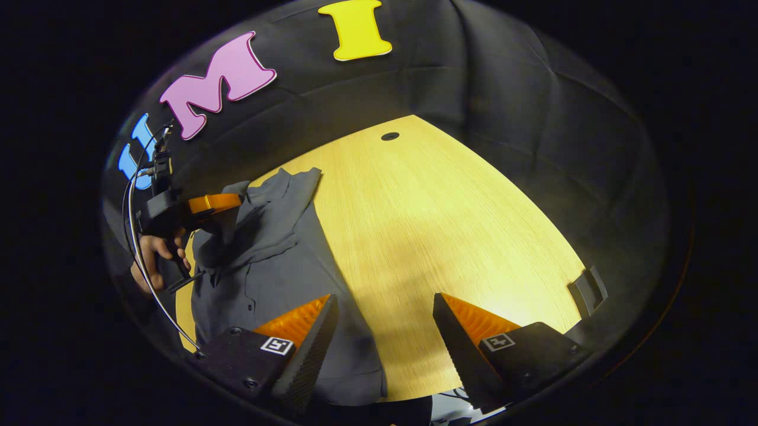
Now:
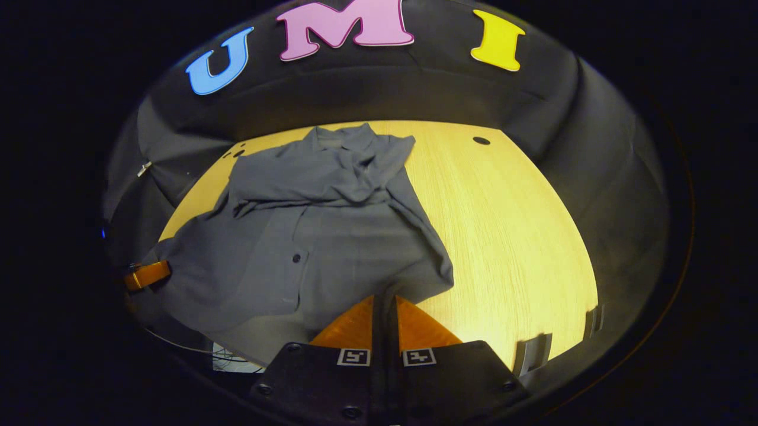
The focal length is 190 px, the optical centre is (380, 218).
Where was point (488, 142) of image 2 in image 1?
[397, 134]
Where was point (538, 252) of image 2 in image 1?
[463, 240]
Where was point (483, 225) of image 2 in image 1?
[387, 234]
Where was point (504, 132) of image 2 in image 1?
[417, 115]
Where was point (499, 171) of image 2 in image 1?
[407, 164]
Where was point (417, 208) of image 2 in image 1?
[316, 244]
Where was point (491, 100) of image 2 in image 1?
[384, 92]
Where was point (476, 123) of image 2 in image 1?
[386, 119]
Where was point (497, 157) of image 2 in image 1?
[406, 148]
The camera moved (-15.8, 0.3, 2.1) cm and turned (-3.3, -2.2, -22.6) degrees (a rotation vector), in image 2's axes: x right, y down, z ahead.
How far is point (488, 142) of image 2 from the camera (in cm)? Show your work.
Same point in image 1: (397, 134)
Lens distortion: too large to triangulate
Estimated depth ≈ 48.5 cm
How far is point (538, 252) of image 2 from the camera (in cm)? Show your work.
Same point in image 1: (463, 240)
Lens distortion: too large to triangulate
Estimated depth ≈ 23.5 cm
